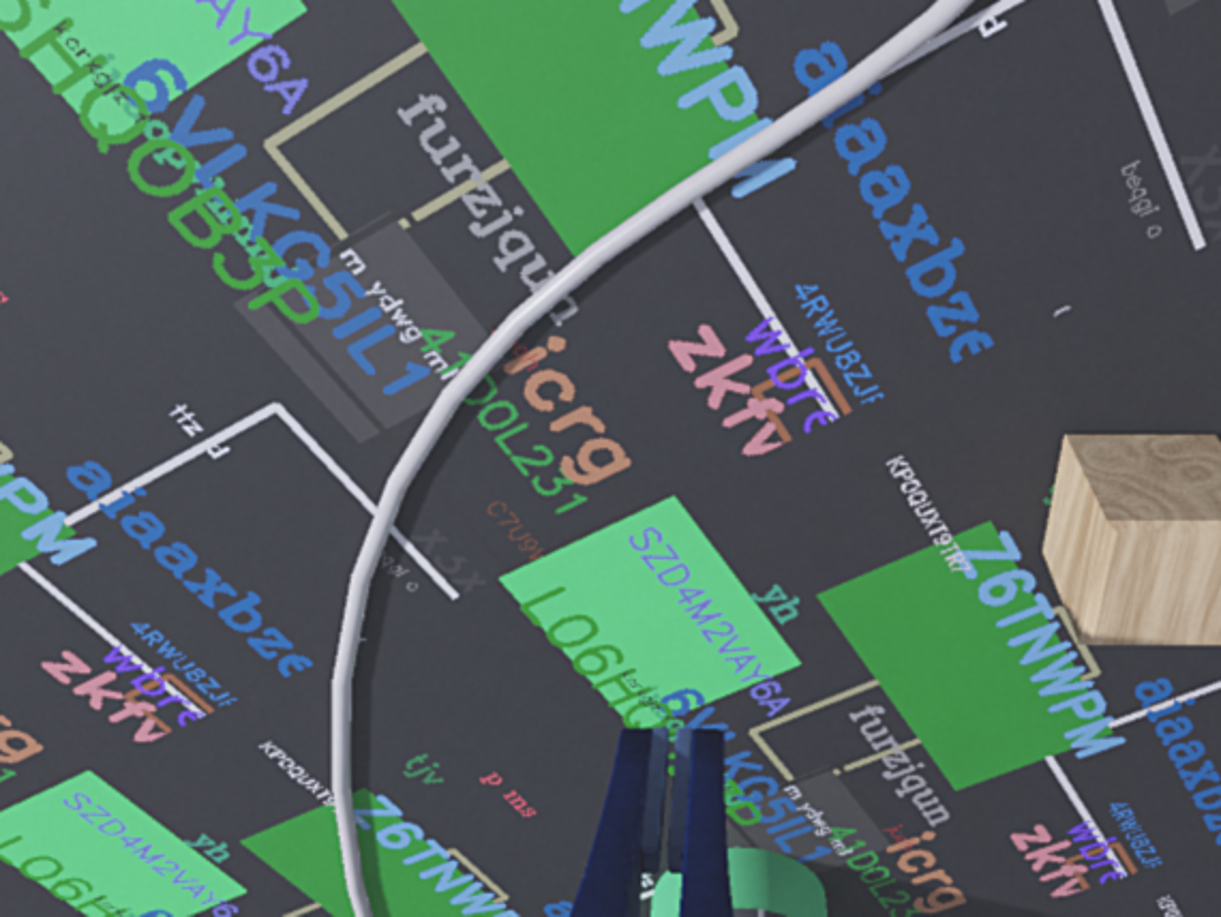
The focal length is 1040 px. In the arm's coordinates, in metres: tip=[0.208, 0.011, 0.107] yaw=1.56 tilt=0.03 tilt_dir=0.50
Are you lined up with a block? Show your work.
Block: pixel (1155, 540)
Where the gripper would land: (691, 469)
Gap right in the picture ≈ 0.077 m
Gap up in the picture ≈ 0.007 m (as if seen from straight overhead; perspective puts the point's pixel below the landing spot)
Picture right, in the arm's axes = (cos(yaw), sin(yaw)) = (cos(1.56), sin(1.56)) = (0.011, 1.000)
Picture up, in the arm's axes = (-sin(yaw), cos(yaw)) = (-1.000, 0.011)
Move = gap right × picture right + gap up × picture up = 0.077 × (0.011, 1.000) + 0.007 × (-1.000, 0.011) = (-0.006, 0.077) m
Target = tip + move = (0.208, 0.011) + (-0.006, 0.077) = (0.202, 0.088) m
Distance to move = √((-0.006)² + 0.077²) = 0.077 m
Lined up (within 0.02 m)? 0.077 ≥ 0.02, so no
